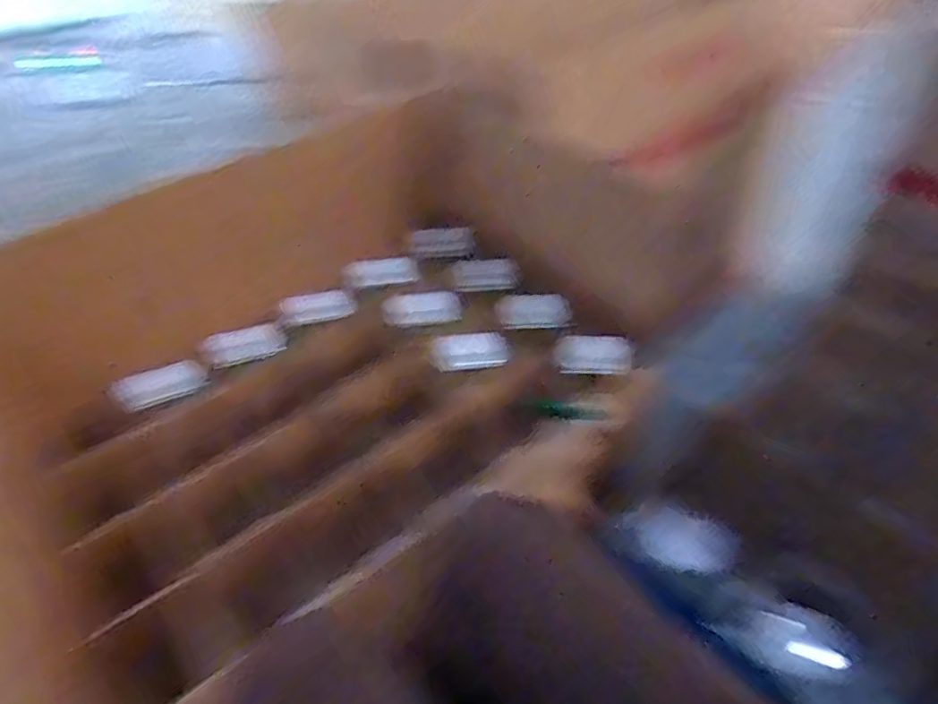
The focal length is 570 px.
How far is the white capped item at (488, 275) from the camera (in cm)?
82.7
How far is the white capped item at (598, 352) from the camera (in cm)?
69.6
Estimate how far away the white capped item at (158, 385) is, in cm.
74.8
